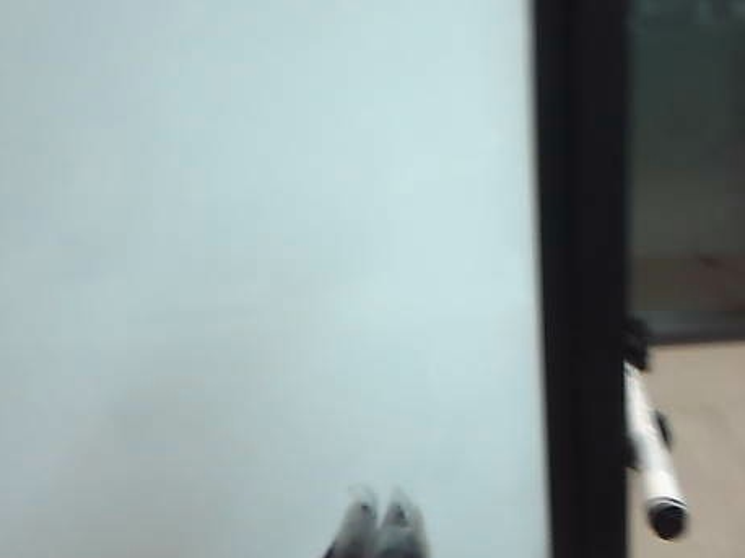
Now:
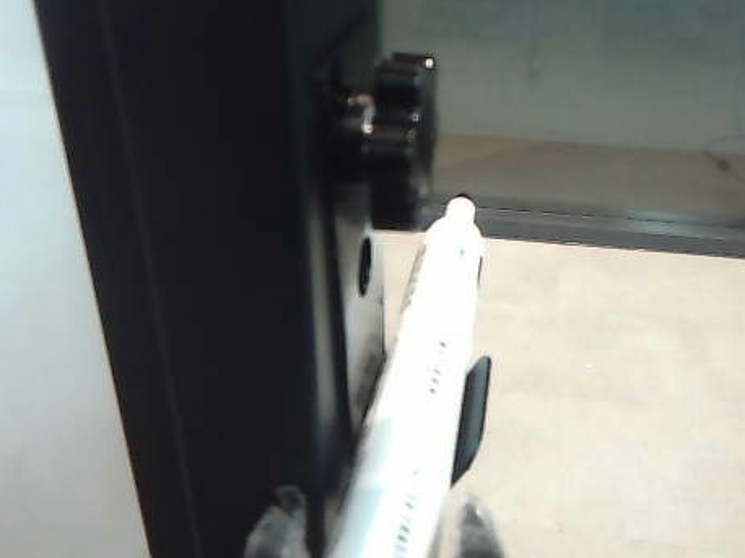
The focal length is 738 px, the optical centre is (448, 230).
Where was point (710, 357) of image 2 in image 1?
[733, 433]
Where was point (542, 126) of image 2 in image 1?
hidden
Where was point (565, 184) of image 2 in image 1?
hidden
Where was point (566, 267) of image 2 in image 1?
hidden
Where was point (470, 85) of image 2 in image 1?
hidden
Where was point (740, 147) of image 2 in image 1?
[721, 243]
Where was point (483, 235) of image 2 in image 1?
hidden
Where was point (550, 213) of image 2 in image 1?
hidden
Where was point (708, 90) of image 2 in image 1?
[684, 199]
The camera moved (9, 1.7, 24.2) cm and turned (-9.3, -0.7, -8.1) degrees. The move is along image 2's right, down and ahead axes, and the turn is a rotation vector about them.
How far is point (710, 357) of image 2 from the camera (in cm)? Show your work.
Same point in image 1: (733, 433)
Lens distortion: small
Without the rotation = (733, 433) rotated by (9.3, 0.7, 8.1) degrees = (711, 347)
Parallax in y = 347 - 357 = -10 px
Pixels from centre = 347 - 230 = 117 px
Depth = (focal length * move down - pixels from centre * move ahead) / parallax = (738 * 1.7 - 117 * 24.2) / (-10) = (1254.6 - 2831.4) / (-10) = -1576.8 / (-10) = 157.7 cm
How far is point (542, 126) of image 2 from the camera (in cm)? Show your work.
Same point in image 1: hidden, so can't triangulate
Depth: about 189.2 cm
